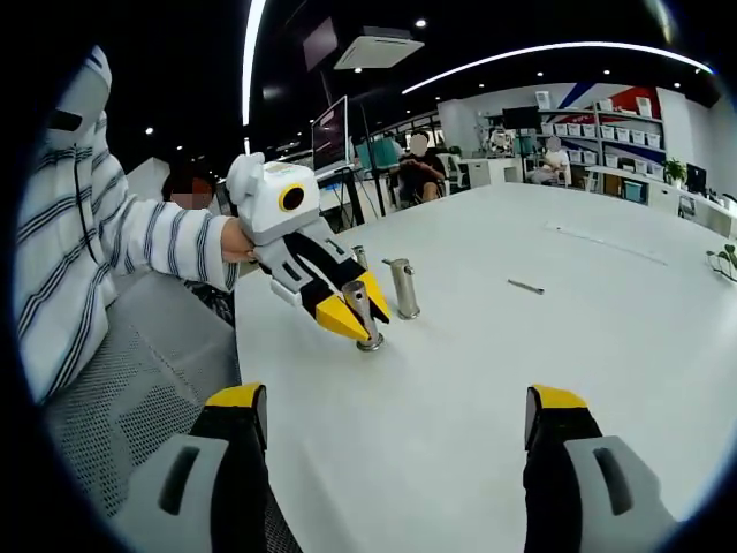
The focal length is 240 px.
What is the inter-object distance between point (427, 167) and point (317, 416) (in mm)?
2542

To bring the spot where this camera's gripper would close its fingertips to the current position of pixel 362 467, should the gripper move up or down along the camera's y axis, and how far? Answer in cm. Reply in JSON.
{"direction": "down", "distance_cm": 6.1}

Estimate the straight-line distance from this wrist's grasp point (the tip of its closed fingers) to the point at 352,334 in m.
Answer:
0.074

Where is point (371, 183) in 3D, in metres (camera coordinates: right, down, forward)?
(-0.117, -0.904, 2.105)

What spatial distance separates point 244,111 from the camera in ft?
9.105

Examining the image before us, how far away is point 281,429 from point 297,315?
0.598 feet

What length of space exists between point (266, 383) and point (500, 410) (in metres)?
0.216

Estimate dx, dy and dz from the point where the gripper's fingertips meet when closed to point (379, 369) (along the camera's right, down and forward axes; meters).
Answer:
(-0.008, 0.016, 0.085)

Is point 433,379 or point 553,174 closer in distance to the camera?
point 433,379

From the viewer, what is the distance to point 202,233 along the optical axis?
219 mm

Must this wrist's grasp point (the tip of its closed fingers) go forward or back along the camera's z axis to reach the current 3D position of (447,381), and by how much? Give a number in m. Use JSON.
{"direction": "forward", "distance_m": 0.056}

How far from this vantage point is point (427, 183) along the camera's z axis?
216.9 cm

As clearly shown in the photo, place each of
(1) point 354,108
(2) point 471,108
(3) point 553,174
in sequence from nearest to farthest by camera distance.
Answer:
(1) point 354,108 < (3) point 553,174 < (2) point 471,108

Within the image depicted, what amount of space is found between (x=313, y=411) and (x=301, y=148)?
5696 mm

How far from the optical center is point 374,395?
184mm

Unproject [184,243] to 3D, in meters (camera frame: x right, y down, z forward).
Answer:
(-0.235, -0.046, 0.214)

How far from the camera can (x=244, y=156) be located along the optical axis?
0.170 m

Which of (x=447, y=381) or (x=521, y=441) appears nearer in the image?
(x=521, y=441)

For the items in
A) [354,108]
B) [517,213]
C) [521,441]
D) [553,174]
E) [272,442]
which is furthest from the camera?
[553,174]

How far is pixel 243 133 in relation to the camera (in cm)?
347.5

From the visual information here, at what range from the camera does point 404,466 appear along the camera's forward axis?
0.411 feet

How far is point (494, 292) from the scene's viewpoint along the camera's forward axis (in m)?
0.276

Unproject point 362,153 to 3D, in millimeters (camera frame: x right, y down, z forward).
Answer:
(-189, -1107, 1888)

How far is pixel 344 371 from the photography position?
0.706 ft

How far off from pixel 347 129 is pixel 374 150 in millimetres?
1269

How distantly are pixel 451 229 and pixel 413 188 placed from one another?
200.9cm

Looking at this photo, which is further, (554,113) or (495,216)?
(554,113)
